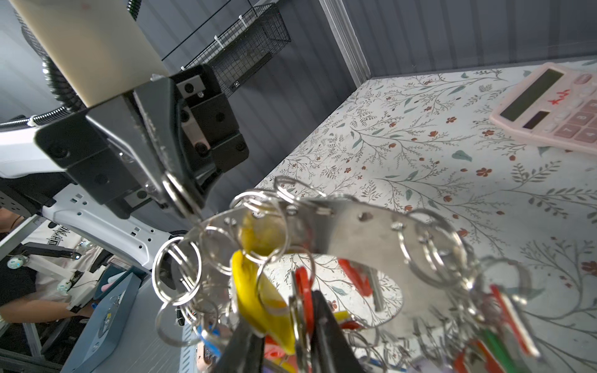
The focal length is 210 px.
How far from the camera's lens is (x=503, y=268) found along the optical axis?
8.93 inches

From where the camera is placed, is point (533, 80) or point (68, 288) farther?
point (68, 288)

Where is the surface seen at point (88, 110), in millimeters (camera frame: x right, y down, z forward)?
(-104, -35, 109)

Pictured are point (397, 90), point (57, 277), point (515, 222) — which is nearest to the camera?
point (515, 222)

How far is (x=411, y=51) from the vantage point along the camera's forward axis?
58.9cm

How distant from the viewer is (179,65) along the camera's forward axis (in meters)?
0.599

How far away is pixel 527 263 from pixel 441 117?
291mm

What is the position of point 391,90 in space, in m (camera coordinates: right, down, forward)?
(0.298, -0.246, 0.602)

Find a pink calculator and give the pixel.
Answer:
(549,106)

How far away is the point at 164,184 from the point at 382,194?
15.06 inches

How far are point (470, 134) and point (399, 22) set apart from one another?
1.264ft

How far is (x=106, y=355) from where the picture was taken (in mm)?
579

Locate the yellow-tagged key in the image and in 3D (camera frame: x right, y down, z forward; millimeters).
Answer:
(258, 306), at (-10, 40, 71)

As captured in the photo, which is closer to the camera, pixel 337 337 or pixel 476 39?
pixel 337 337

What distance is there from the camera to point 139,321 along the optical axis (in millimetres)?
604

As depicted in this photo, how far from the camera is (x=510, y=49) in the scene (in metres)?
0.419

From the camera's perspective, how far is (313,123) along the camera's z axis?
81.2cm

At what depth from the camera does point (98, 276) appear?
42.33 inches

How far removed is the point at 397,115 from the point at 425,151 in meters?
0.160
